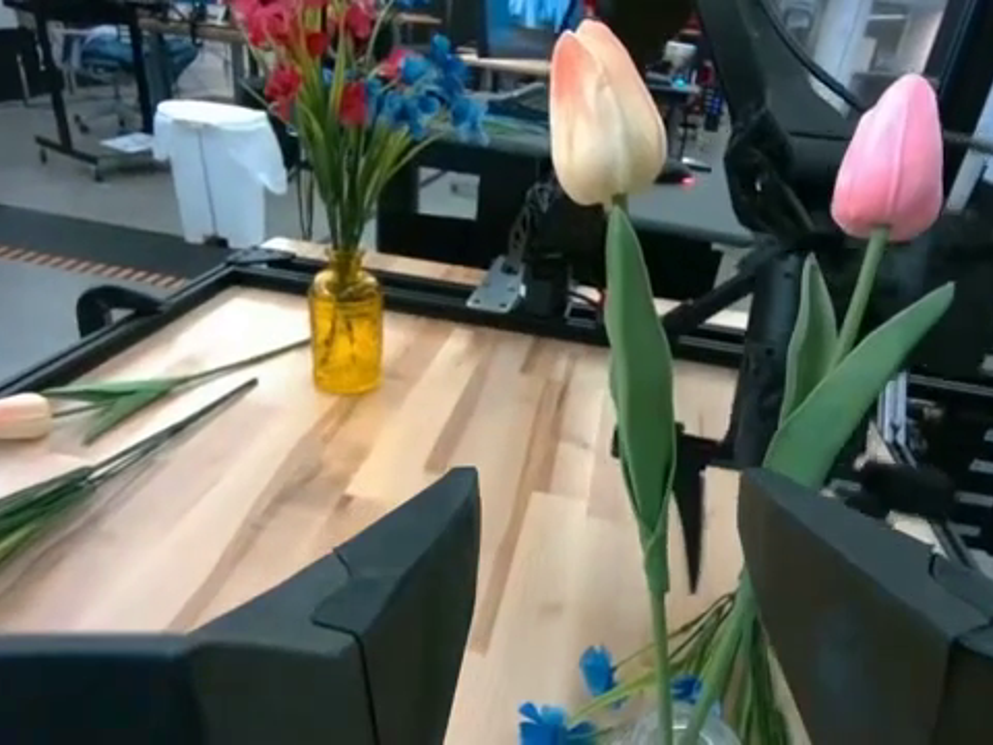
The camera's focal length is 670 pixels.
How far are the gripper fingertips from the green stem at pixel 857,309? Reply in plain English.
Estimated at 13.0 centimeters.
